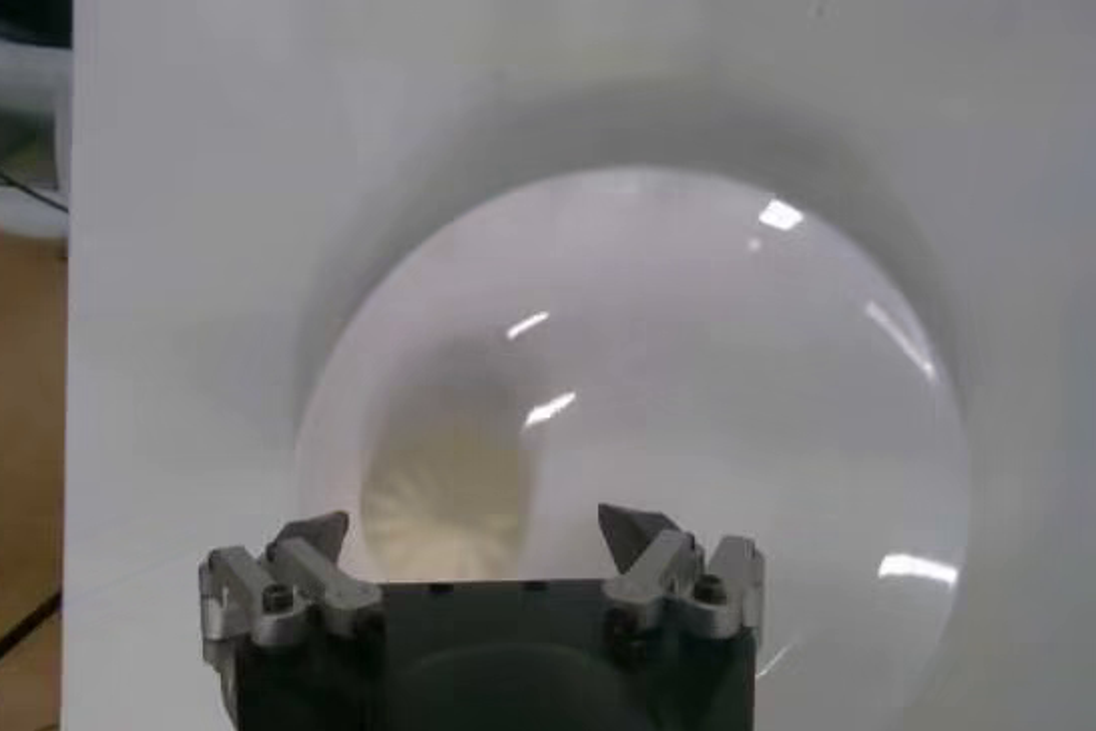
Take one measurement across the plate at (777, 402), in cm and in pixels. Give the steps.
Physical size ~ 31.1 cm
Opposite edges: (364, 304), (964, 544)
Size in pixels = sqrt((964 - 364)**2 + (544 - 304)**2) = 646 px
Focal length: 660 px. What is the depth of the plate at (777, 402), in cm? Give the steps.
Depth = focal length * physical size / size in pixels = 660 * 31.1 / 646 = 31.8 cm
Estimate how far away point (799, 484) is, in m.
0.327
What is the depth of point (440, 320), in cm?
31.0
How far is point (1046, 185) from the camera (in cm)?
31.9
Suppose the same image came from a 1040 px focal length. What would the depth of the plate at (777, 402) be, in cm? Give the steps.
Depth = focal length * physical size / size in pixels = 1040 * 31.1 / 646 = 50.1 cm
